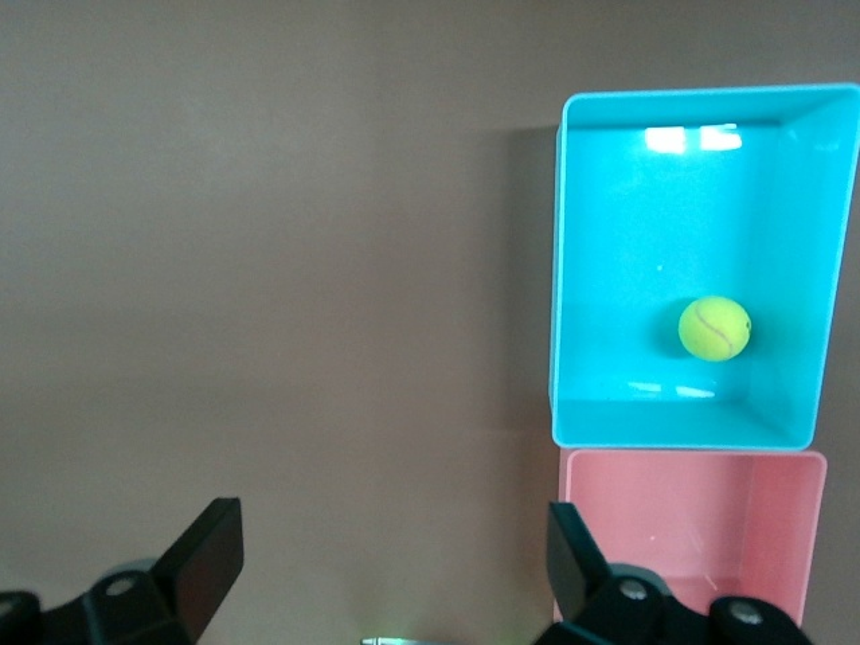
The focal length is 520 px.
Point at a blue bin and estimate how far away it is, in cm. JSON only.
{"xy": [694, 194], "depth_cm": 53.1}
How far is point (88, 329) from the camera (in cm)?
62.0
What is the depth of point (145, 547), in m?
0.684
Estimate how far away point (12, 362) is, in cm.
63.8
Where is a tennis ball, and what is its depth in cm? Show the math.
Pixel: (715, 325)
Opposite edges: (714, 296), (714, 360)
Apparent span = 360 − 296 = 64 px
True span ≈ 6.5 cm
Distance = focal length × true span ÷ apparent span = 520 × 6.5 ÷ 64 = 52.8 cm
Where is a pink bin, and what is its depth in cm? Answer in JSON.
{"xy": [720, 523], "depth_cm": 60.5}
